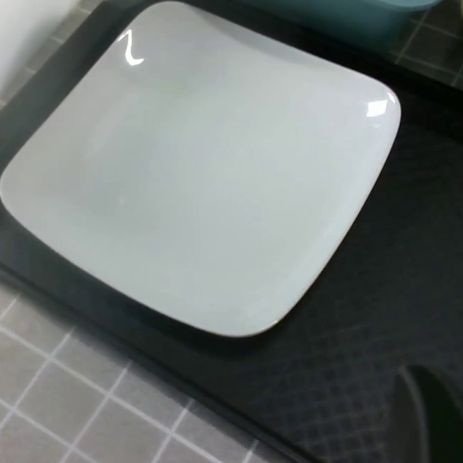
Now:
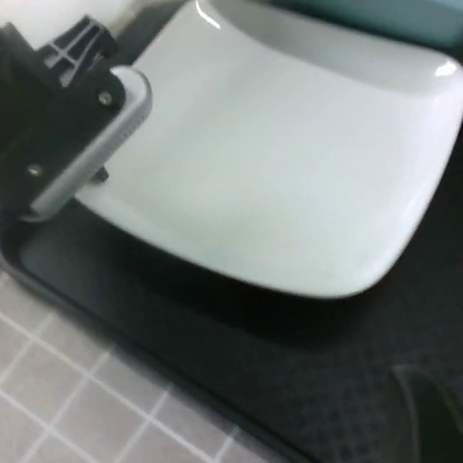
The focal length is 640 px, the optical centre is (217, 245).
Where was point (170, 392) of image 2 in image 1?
[129, 369]
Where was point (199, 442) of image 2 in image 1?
[156, 414]
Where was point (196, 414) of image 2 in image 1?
[154, 389]
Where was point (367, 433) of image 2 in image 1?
[313, 398]
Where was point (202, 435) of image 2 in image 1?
[159, 407]
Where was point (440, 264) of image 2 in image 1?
[378, 238]
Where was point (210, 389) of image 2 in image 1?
[166, 365]
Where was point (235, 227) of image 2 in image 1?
[186, 211]
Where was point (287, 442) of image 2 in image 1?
[239, 410]
